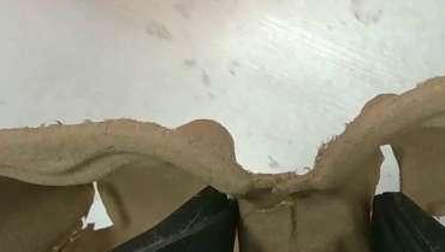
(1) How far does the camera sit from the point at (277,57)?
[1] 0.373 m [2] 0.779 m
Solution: 1
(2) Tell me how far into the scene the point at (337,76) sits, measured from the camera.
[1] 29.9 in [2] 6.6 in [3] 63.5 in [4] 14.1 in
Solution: 4
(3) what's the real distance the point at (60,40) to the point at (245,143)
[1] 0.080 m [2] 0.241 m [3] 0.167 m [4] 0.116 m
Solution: 3
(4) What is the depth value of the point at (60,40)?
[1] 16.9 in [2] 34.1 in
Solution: 1
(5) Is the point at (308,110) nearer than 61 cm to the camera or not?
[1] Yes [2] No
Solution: 1
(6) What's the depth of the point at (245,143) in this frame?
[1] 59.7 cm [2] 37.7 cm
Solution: 2
